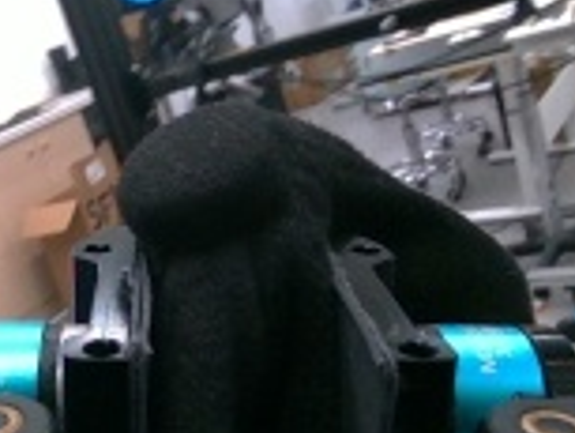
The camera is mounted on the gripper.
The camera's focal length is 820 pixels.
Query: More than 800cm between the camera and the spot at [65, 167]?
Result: nope
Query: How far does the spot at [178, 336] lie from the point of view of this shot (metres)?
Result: Approximately 0.095m.
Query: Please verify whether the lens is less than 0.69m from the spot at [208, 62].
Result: nope
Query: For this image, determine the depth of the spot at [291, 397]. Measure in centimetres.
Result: It's roughly 9.8cm from the lens.
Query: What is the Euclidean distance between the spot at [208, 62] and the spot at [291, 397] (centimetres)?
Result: 150.9cm
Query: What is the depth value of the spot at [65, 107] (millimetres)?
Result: The camera is 3825mm from the spot at [65, 107].
